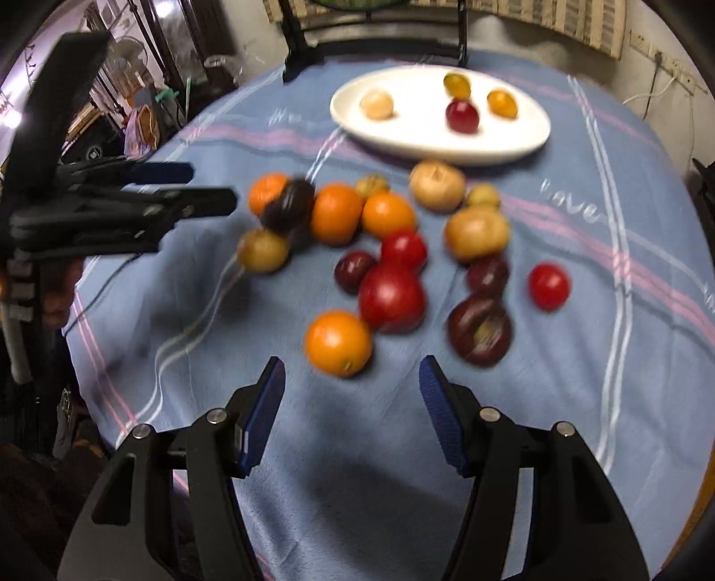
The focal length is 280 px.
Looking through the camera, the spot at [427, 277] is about 18.2 cm away.
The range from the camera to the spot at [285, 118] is 32.3 cm.
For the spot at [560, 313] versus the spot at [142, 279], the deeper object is the spot at [142, 279].
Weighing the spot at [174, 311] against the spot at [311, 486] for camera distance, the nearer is the spot at [311, 486].
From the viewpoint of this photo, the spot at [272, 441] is 14.7 cm away.
